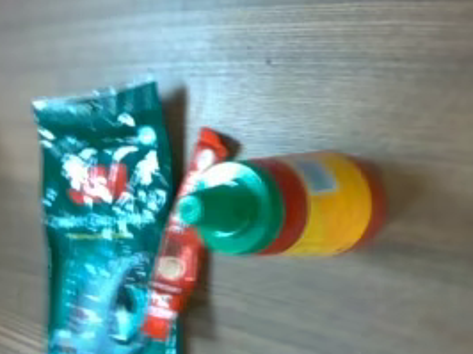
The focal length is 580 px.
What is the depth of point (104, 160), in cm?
46.6
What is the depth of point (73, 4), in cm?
53.0
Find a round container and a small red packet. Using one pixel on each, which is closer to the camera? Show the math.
Round container: at (296, 203), depth: about 27.4 cm
Small red packet: at (182, 246), depth: about 41.8 cm
Depths: 27.4 < 41.8
Closer to the camera: round container
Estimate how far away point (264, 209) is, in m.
0.256
